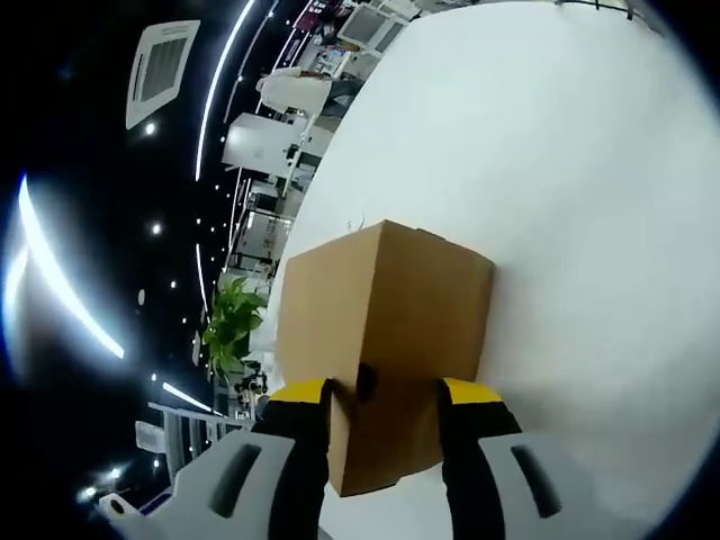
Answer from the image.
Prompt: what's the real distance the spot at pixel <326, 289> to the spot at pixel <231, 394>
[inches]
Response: about 275.7 inches

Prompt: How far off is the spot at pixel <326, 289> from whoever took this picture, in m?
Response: about 0.154 metres

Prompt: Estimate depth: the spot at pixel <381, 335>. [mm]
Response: about 104 millimetres

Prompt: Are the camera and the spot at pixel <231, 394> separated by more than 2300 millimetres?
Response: yes

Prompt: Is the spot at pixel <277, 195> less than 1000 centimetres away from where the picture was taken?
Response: yes

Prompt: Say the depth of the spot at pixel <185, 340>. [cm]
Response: about 441.5 centimetres

